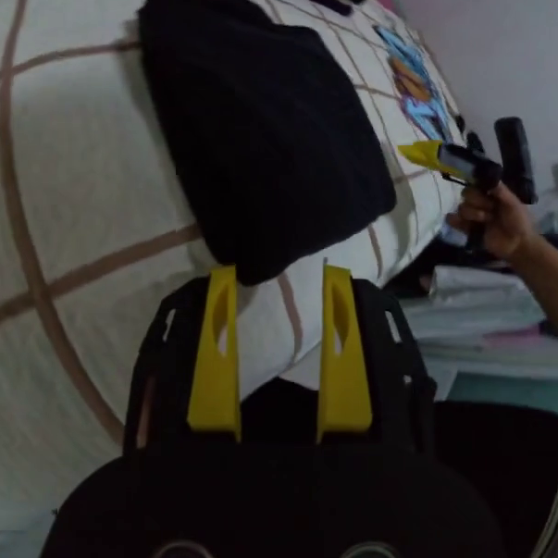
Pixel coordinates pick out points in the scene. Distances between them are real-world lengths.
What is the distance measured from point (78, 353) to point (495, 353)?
175.4 cm

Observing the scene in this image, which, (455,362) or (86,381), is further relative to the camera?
(455,362)

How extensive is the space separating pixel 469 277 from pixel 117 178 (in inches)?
35.74

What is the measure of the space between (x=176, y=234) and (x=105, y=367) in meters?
0.119

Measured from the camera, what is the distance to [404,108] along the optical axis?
22.26 inches

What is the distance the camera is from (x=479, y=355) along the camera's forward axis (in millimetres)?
1212

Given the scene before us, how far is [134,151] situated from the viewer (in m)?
0.181

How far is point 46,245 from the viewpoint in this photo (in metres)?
0.139

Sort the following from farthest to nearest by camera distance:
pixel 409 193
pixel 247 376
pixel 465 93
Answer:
pixel 465 93 > pixel 409 193 > pixel 247 376

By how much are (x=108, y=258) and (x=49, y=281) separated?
0.048 meters

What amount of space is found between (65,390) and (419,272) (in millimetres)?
939

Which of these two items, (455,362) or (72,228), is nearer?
(72,228)

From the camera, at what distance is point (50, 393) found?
0.430 feet

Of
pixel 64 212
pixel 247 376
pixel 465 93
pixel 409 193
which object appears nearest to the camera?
pixel 64 212

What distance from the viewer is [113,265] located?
17.0 centimetres

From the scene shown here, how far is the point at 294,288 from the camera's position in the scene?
0.278 metres

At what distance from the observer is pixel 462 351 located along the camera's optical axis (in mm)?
1290

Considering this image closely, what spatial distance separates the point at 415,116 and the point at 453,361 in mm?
1341

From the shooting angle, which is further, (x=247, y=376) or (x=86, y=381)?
(x=247, y=376)

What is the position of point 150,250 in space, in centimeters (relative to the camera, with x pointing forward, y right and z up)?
(18.8, -10.0, 2.2)

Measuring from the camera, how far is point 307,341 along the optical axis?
295mm

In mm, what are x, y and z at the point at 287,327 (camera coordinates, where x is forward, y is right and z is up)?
(272, 9, -51)

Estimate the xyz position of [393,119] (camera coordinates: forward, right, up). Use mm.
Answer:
(510, 273, 369)
